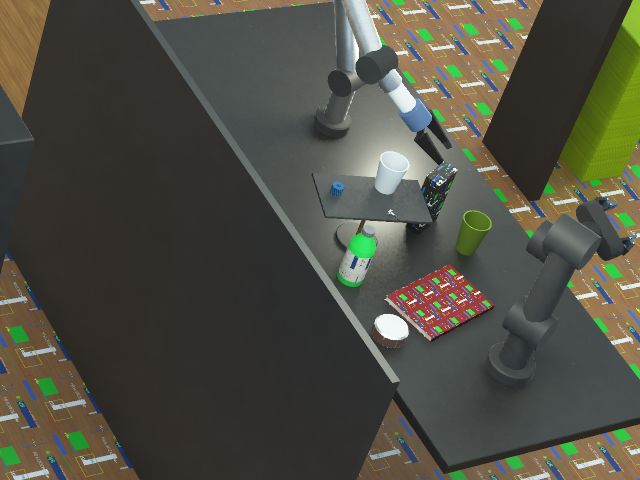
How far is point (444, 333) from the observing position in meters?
5.129

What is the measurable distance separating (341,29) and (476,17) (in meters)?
2.108

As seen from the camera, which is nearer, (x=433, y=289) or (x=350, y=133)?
(x=433, y=289)

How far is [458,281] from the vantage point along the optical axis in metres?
5.270

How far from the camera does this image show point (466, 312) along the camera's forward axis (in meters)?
5.195

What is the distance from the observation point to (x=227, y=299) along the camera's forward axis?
16.257ft

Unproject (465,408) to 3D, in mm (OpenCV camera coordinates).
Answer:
(335, 388, 4972)

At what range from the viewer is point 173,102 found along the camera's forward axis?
16.505 feet

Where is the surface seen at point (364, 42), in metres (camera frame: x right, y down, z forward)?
(0.108, -0.480, 5.249)

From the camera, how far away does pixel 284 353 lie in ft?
15.667

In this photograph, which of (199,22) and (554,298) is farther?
(199,22)

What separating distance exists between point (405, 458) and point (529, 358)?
0.839 meters

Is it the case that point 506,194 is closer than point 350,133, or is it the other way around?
point 350,133

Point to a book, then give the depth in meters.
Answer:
(439, 303), 5.191 meters

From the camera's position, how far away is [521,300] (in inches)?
196.46

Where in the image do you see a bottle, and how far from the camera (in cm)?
(357, 257), 510.6 cm

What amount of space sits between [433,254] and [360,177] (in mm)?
276

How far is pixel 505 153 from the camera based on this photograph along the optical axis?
682.7 cm

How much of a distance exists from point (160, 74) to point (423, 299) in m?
0.826
